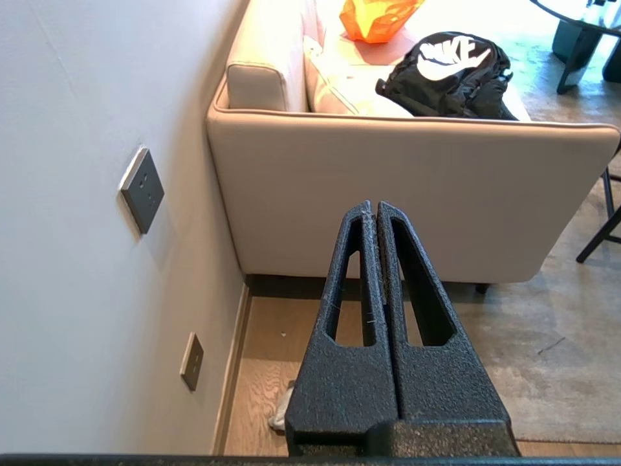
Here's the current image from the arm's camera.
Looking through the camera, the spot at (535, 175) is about 867 mm away.
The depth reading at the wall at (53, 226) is 403 mm.
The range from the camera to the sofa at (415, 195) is 934 mm.
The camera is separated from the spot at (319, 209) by 986 mm.
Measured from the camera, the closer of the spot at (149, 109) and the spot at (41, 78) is the spot at (41, 78).
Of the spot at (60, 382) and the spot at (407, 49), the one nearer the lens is the spot at (60, 382).
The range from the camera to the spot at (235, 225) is 1051 mm.
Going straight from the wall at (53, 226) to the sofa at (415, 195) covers 714 mm.
